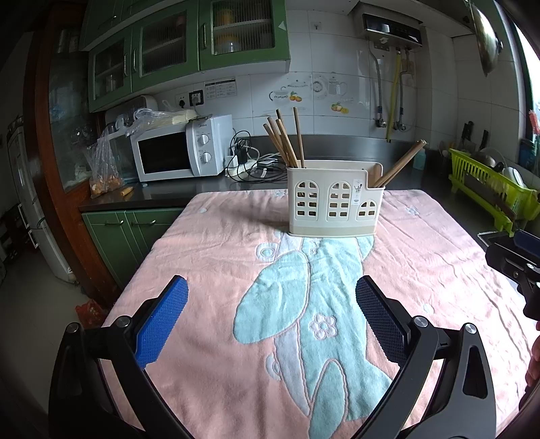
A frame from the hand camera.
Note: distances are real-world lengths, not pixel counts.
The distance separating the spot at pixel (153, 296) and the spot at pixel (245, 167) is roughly 69.9 cm.
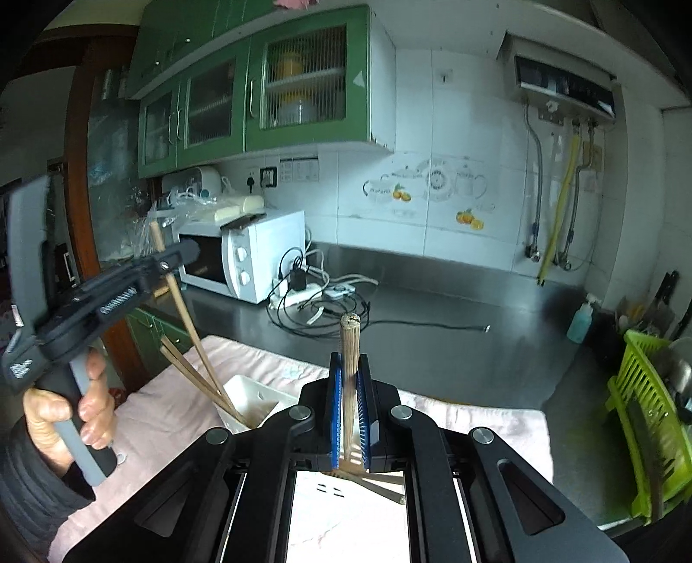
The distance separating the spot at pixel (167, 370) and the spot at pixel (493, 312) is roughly 96.2 cm.
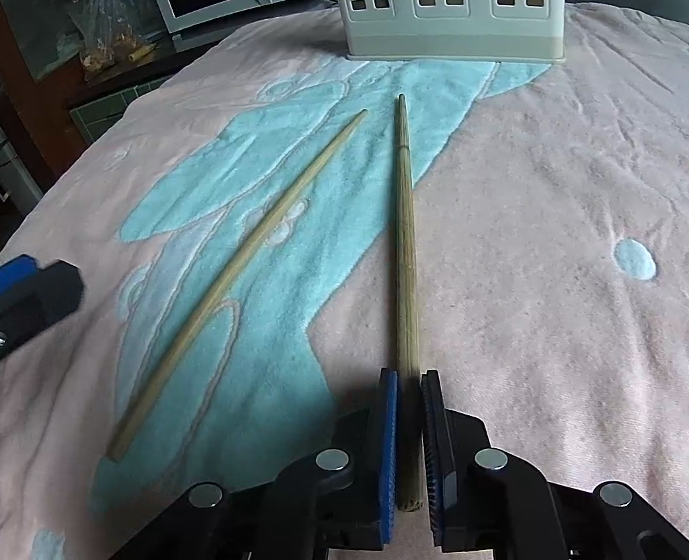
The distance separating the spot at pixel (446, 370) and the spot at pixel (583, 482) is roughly 5.9 cm.
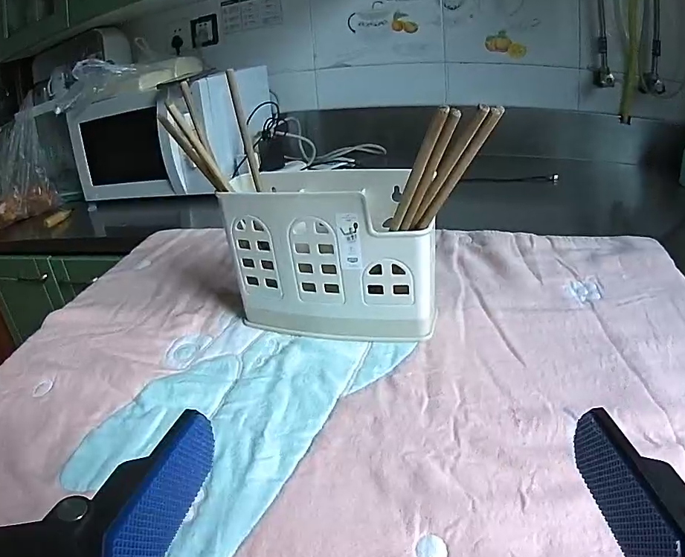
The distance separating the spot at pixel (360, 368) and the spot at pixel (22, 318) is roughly 116.2 cm.
